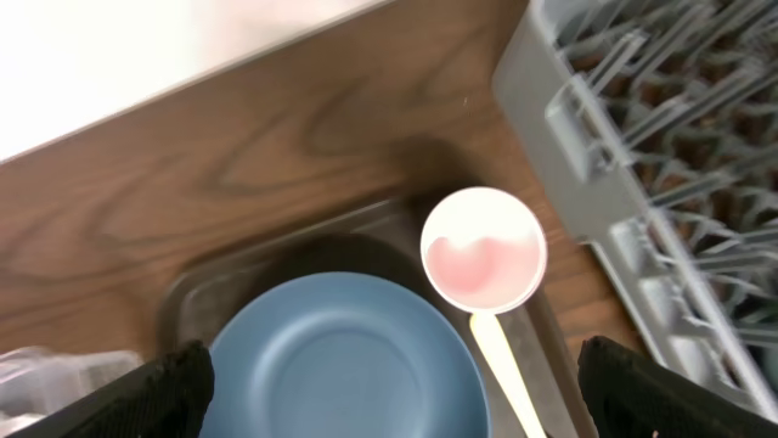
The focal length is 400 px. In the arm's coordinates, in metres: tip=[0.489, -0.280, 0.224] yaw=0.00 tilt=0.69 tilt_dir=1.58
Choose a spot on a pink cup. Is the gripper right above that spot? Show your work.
Pink cup: pixel (484, 251)
Going straight down, the gripper lands at: (393, 326)
Error right in the picture ≈ 0.065 m
Error up in the picture ≈ 0.055 m
Picture right, in the arm's axes = (cos(yaw), sin(yaw)) = (cos(0.00), sin(0.00)) = (1.000, 0.000)
Picture up, in the arm's axes = (-sin(yaw), cos(yaw)) = (0.000, 1.000)
Move = error right * picture right + error up * picture up = 0.065 * (1.000, 0.000) + 0.055 * (0.000, 1.000) = (0.065, 0.055) m
New position = tip + move = (0.489, -0.280) + (0.065, 0.055) = (0.554, -0.225) m
Distance to move = sqrt(0.065^2 + 0.055^2) = 0.085 m
Lined up (within 0.02 m)? 0.085 >= 0.02, so no
